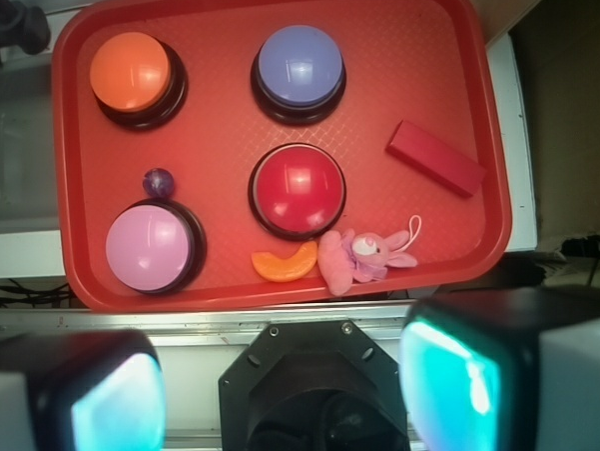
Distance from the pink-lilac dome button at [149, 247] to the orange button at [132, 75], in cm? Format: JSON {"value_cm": 14.1}
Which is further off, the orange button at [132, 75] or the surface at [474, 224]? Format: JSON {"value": "surface at [474, 224]"}
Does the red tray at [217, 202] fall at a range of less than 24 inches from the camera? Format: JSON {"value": true}
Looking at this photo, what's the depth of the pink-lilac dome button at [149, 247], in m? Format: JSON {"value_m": 0.256}
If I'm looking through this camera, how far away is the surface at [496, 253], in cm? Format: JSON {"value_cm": 31.1}
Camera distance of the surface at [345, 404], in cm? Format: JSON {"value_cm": 19.3}
